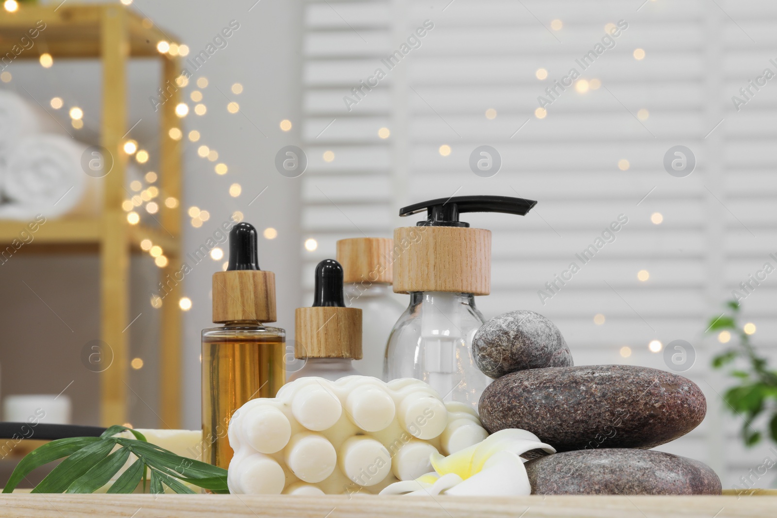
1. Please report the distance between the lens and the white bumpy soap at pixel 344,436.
0.324 metres.
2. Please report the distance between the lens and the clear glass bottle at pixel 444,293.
0.401 metres.
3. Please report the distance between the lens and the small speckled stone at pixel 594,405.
0.321 metres.
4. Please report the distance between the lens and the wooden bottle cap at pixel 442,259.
0.388 metres.
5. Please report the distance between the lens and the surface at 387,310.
0.474 metres.
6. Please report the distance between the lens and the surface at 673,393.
0.322 metres.
